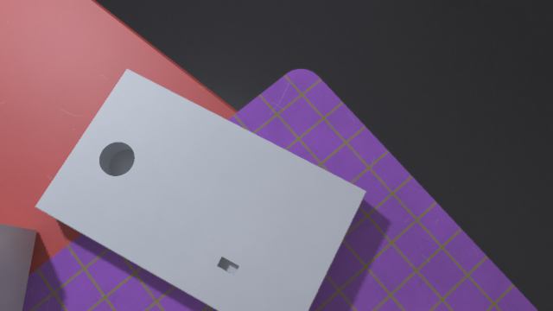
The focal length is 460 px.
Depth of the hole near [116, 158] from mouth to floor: 19 millimetres
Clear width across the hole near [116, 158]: 22 millimetres
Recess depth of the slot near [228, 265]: 6 millimetres
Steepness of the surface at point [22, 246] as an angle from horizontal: 90 deg
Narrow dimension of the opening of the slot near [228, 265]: 6 millimetres
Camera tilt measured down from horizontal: 76 deg
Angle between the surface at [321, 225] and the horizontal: 0 deg
